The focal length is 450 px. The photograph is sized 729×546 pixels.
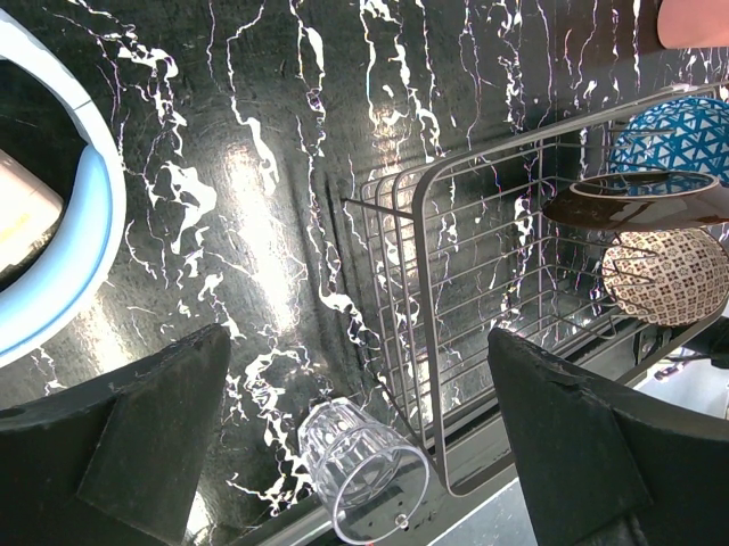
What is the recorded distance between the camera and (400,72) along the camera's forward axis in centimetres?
33.8

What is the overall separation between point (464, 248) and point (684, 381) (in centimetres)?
61.2

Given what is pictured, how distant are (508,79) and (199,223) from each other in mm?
294

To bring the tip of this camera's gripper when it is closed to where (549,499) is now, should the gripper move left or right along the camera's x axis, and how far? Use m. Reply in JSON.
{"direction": "right", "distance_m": 0.044}

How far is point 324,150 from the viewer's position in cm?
32.5

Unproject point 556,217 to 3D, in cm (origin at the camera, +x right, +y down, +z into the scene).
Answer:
(16.7, -5.2, 38.7)

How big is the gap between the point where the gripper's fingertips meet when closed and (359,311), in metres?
0.23

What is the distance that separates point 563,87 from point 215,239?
360 mm

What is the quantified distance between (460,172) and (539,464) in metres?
0.29

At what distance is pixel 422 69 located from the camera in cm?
34.8

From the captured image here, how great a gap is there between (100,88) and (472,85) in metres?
0.28

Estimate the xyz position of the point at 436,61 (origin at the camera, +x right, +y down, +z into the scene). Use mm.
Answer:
(56, -172, 352)

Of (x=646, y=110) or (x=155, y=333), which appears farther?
(x=646, y=110)

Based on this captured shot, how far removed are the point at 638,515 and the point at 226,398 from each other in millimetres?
313

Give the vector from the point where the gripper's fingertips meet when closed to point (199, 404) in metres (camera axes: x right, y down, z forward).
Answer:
(-0.044, 0.016, -0.028)

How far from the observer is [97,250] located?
231mm

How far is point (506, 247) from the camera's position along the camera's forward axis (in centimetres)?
45.1

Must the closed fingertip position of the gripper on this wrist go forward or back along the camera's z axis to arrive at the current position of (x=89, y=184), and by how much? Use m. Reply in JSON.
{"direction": "forward", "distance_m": 0.073}

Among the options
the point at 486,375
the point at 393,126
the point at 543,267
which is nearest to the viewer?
the point at 393,126

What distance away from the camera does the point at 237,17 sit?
0.27m

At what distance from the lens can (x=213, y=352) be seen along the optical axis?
0.434 ft

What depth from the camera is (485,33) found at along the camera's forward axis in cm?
36.9

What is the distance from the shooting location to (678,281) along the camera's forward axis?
0.47 meters

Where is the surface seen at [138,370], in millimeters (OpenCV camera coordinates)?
(-51, 21, 99)

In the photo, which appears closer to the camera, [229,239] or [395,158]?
[229,239]

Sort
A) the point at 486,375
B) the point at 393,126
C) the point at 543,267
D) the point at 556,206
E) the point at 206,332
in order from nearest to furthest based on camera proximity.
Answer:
the point at 206,332 < the point at 393,126 < the point at 556,206 < the point at 543,267 < the point at 486,375

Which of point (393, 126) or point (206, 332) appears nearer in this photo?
point (206, 332)
